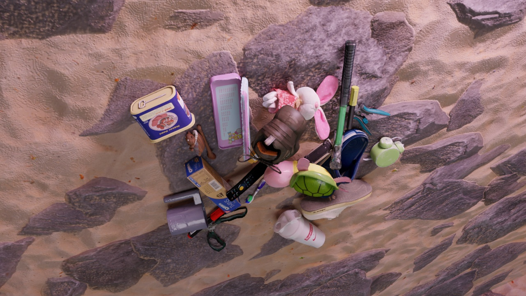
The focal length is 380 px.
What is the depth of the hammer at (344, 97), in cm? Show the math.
Opposite edges: (351, 40), (334, 170)
Actual size across the line of sight ~ 32.8 cm
Size in pixels = sqrt((351 - 334)**2 + (170 - 40)**2) = 131 px
Distance = focal length * actual size / size in pixels = 380 * 32.8 / 131 = 95.1 cm
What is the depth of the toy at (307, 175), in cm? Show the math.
Opposite edges: (265, 170), (342, 189)
Actual size across the line of sight ~ 21.8 cm
Size in pixels = sqrt((342 - 265)**2 + (189 - 170)**2) = 79 px
Distance = focal length * actual size / size in pixels = 380 * 21.8 / 79 = 104.9 cm
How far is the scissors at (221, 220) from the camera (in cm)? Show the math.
Opposite edges: (243, 206), (214, 250)
Actual size across the line of sight ~ 17.2 cm
Size in pixels = sqrt((243 - 214)**2 + (250 - 206)**2) = 53 px
Distance = focal length * actual size / size in pixels = 380 * 17.2 / 53 = 123.3 cm
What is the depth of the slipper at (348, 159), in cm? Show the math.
Opposite edges: (354, 129), (334, 178)
Actual size across the line of sight ~ 15.6 cm
Size in pixels = sqrt((354 - 334)**2 + (178 - 129)**2) = 53 px
Distance = focal length * actual size / size in pixels = 380 * 15.6 / 53 = 111.8 cm
